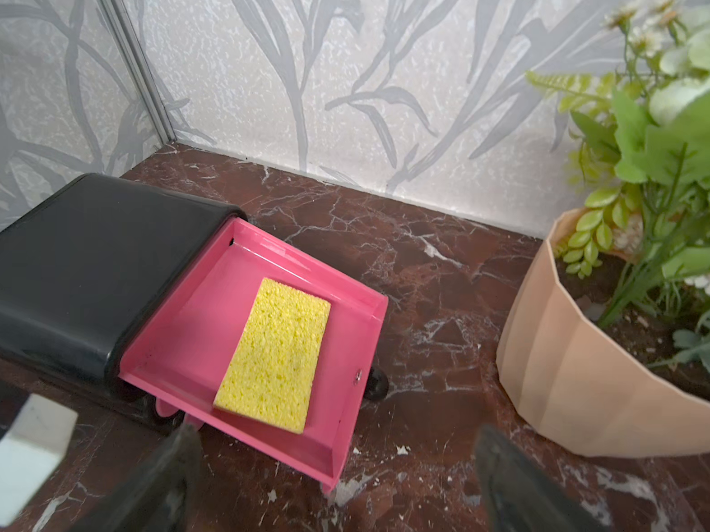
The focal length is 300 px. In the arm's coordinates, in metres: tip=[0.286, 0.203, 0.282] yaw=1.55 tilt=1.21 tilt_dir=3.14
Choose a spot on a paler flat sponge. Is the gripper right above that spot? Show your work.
Paler flat sponge: pixel (274, 360)
Spot straight below the gripper: (348, 525)
Error right in the image ≈ -0.063 m
Error up in the image ≈ 0.100 m
Image right, in the arm's axes = (cos(yaw), sin(yaw)) = (cos(1.55), sin(1.55)) = (0.021, 1.000)
Image up, in the arm's axes = (-sin(yaw), cos(yaw)) = (-1.000, 0.021)
Move = error right × image right + error up × image up = -0.063 × (0.021, 1.000) + 0.100 × (-1.000, 0.021) = (-0.101, -0.061) m
Target = tip + move = (0.286, 0.203) + (-0.101, -0.061) = (0.185, 0.142) m
Length of the move = √((-0.101)² + (-0.061)²) = 0.118 m
Lined up (within 0.02 m)? 0.118 ≥ 0.02, so no
